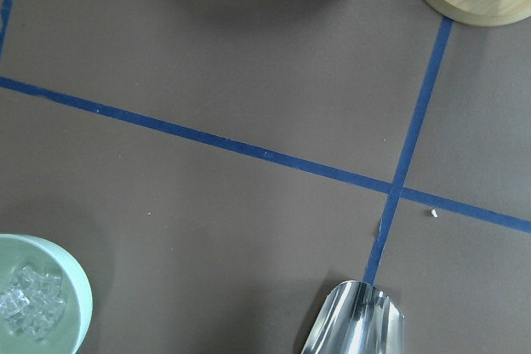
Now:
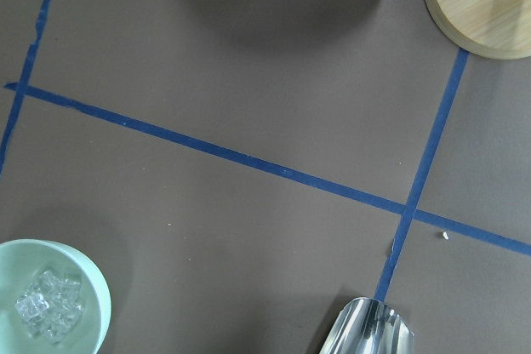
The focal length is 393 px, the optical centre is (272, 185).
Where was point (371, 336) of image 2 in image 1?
[360, 320]
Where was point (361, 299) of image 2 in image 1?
[348, 282]
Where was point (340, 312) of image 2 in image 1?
[327, 296]
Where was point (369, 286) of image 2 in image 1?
[358, 269]
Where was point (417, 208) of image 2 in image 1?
[404, 186]
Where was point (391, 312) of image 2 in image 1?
[380, 294]
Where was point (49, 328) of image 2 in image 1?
[31, 325]
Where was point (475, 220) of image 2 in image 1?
[464, 196]
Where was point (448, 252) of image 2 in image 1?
[438, 230]
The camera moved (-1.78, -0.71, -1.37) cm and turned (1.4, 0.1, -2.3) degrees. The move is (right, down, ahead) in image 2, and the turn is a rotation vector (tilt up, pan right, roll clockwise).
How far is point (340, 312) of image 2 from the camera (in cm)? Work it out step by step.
In image 1: (327, 296)
Lens distortion: small
With the camera's turn undone = (327, 296) rotated by (-1.4, -0.1, 2.3) degrees = (322, 309)
Shift in x = 322 - 340 = -18 px
Pixels from centre = 322 - 272 = 50 px
Depth = (focal length · move right - pixels from centre · move ahead) / shift = (393 · (-1.78) - 50 · (-1.37)) / (-18) = (-699.54 - (-68.5)) / (-18) = -631.04 / (-18) = 35.1 cm
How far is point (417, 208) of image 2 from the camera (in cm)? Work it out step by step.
In image 1: (404, 186)
Lens distortion: small
With the camera's turn undone = (404, 186) rotated by (-1.4, -0.1, 2.3) degrees = (403, 201)
Shift in x = 403 - 417 = -14 px
Pixels from centre = 403 - 272 = 131 px
Depth = (focal length · move right - pixels from centre · move ahead) / shift = (393 · (-1.78) - 131 · (-1.37)) / (-14) = (-699.54 - (-179.47)) / (-14) = -520.07 / (-14) = 37.1 cm
